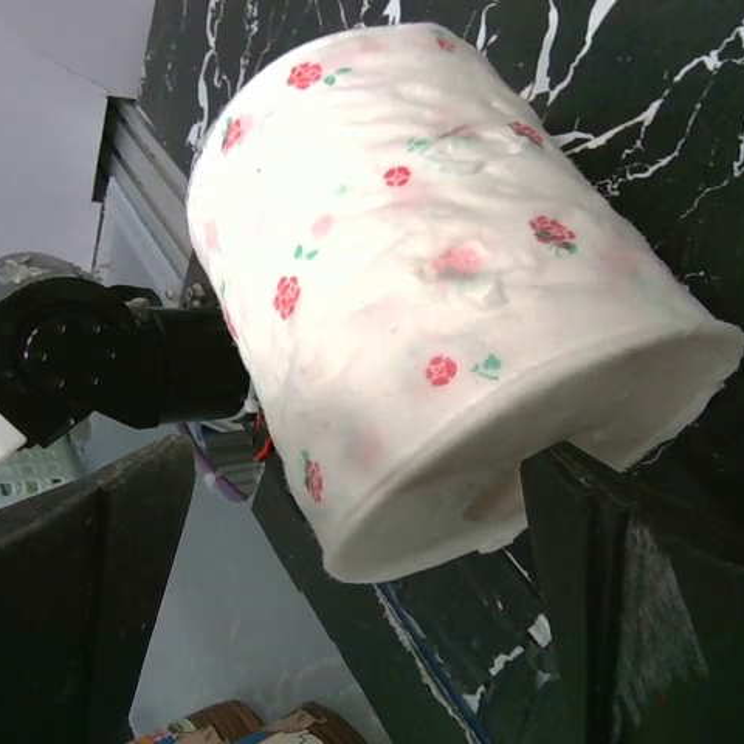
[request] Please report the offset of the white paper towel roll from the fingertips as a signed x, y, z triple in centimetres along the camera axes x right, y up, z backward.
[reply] (1.8, 2.9, 3.8)
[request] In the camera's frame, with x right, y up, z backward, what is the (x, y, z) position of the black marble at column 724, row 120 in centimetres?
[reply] (8.9, 6.8, -16.0)
